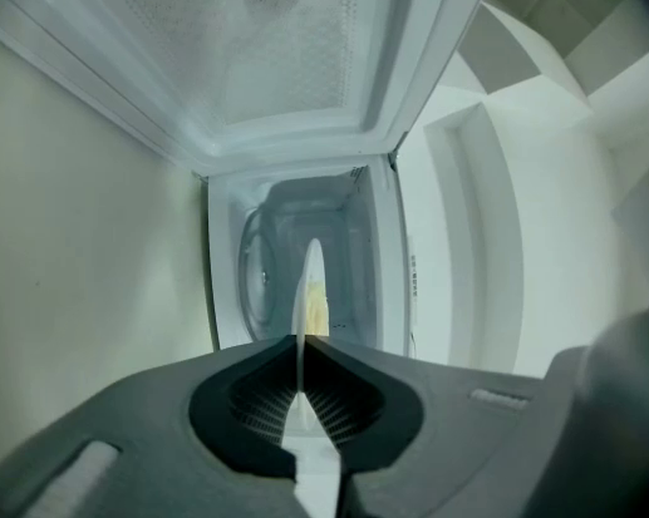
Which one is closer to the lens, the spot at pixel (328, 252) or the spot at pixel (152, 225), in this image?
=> the spot at pixel (152, 225)
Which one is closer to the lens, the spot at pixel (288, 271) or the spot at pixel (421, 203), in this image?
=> the spot at pixel (288, 271)
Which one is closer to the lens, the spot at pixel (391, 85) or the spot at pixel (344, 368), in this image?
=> the spot at pixel (344, 368)
